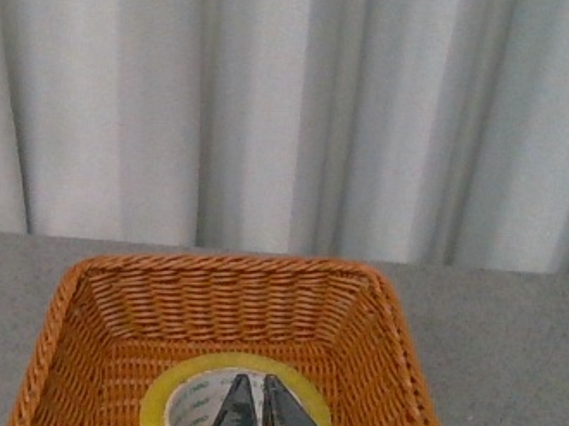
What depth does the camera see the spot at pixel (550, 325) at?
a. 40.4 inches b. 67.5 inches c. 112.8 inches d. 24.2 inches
d.

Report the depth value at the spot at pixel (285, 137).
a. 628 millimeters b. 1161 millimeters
a.

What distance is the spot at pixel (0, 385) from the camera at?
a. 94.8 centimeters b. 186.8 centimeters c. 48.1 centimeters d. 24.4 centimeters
c.

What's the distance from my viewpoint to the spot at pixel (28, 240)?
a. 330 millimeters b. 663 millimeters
b.

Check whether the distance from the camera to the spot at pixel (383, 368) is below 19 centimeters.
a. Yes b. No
b.

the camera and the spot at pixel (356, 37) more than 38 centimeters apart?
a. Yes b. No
a.

